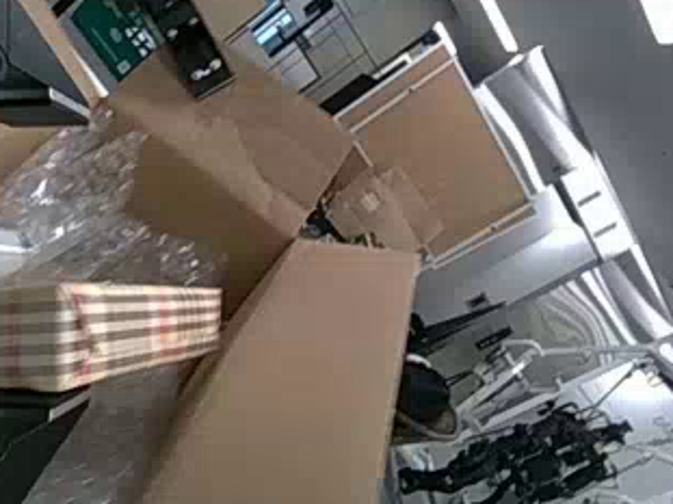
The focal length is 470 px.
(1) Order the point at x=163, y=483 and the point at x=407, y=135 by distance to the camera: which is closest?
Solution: point at x=163, y=483
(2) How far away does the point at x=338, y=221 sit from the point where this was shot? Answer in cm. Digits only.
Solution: 181.8
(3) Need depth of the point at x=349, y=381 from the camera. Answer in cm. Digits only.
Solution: 19.8
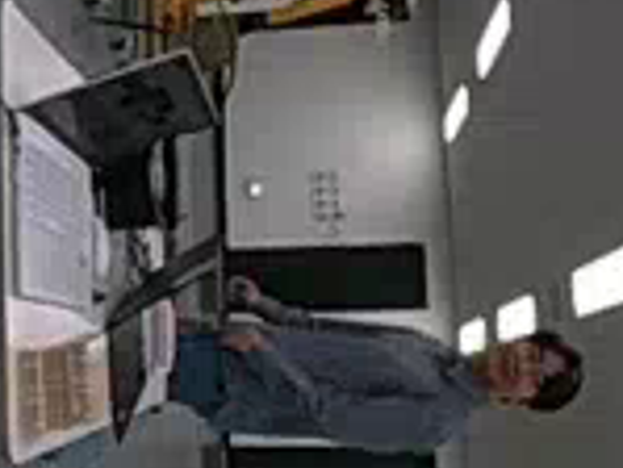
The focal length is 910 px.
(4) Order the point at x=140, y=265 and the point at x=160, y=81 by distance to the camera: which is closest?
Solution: point at x=160, y=81
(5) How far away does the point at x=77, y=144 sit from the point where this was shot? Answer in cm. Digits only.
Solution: 133.9
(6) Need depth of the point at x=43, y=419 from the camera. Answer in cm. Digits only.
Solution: 109.7
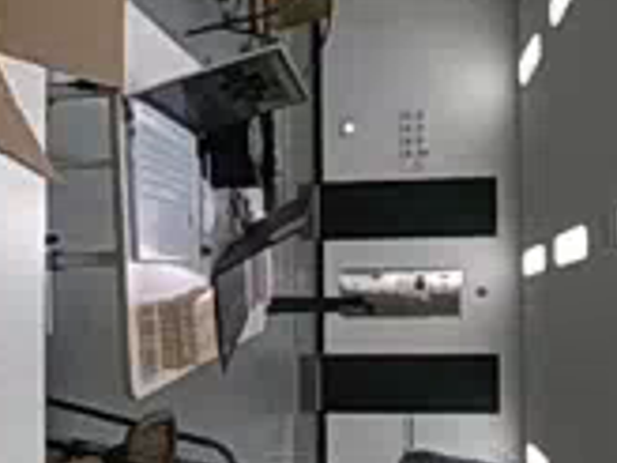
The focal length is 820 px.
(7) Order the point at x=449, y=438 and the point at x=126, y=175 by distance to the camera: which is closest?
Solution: point at x=126, y=175
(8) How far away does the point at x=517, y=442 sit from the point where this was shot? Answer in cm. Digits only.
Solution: 939.4
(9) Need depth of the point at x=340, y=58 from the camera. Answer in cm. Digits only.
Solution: 948.7
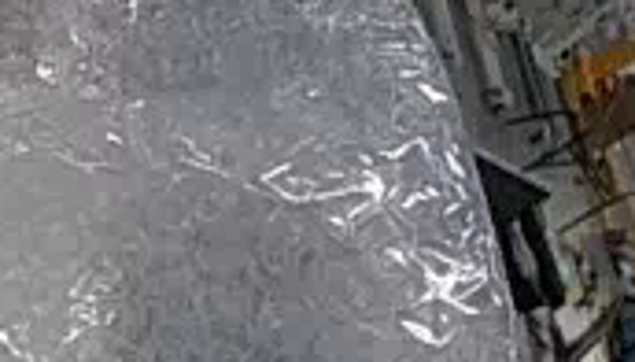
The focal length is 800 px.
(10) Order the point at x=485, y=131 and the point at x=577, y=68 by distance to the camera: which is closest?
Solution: point at x=485, y=131
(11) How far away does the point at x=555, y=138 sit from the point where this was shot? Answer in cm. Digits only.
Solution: 541.1
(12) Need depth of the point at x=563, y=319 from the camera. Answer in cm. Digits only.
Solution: 184.2
